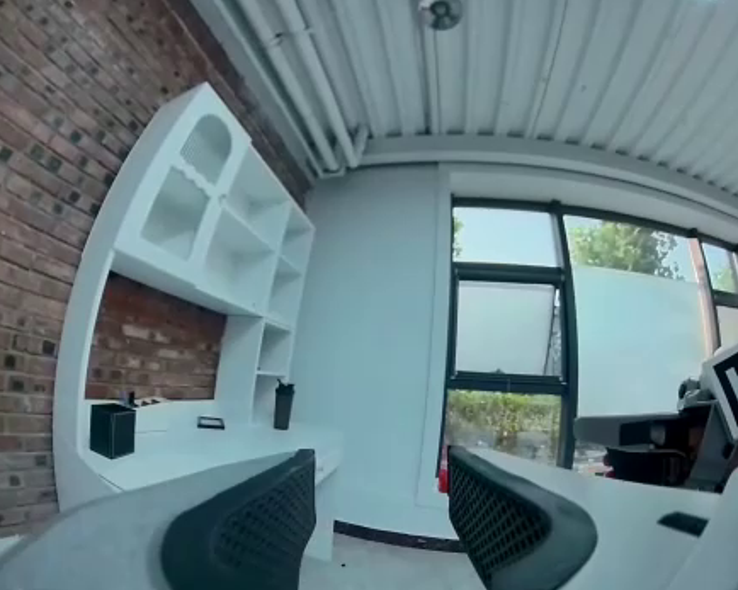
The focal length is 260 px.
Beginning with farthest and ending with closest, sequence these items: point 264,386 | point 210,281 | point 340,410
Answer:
point 340,410
point 264,386
point 210,281

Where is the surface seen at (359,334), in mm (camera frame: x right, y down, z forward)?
(-58, 240, 1568)

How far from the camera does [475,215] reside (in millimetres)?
2023

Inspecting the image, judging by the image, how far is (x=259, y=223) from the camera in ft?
4.223

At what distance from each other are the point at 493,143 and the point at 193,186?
195.9 cm

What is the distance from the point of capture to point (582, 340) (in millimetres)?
1516

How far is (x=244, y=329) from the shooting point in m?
1.128

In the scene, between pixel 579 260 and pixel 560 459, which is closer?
pixel 560 459

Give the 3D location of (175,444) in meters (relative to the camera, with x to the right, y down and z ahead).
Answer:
(-0.600, 0.442, 0.608)

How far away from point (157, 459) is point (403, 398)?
1200mm

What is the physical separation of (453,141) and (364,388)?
188.7cm

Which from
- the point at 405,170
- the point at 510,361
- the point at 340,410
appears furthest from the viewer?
the point at 405,170

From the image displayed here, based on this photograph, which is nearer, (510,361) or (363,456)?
(363,456)

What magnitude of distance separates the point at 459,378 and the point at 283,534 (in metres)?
1.766

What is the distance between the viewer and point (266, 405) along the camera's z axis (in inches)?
49.51

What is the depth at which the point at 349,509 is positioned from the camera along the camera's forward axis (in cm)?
123.0

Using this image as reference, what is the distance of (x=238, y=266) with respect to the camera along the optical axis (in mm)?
1222

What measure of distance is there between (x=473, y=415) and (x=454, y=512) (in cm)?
181.6

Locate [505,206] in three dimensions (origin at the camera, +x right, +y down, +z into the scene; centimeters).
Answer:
(113.4, -76.4, 197.4)

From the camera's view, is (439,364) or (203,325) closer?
(203,325)

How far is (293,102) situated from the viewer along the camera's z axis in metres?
1.324

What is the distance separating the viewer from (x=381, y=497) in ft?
4.022

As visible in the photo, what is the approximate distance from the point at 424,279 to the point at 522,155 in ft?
4.019
